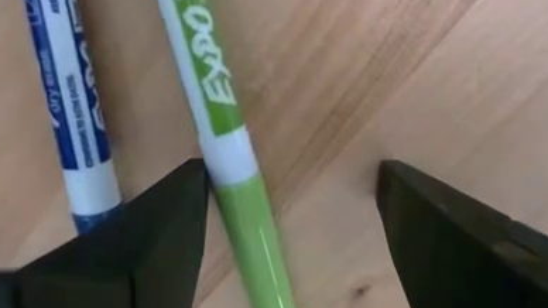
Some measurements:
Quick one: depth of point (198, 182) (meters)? 0.098 m
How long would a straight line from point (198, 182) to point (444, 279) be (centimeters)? 5.0 cm
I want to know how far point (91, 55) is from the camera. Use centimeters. 9.9 cm
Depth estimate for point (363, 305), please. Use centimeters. 12.1 cm
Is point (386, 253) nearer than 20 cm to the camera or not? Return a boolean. True
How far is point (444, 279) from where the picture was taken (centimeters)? 8.1 cm
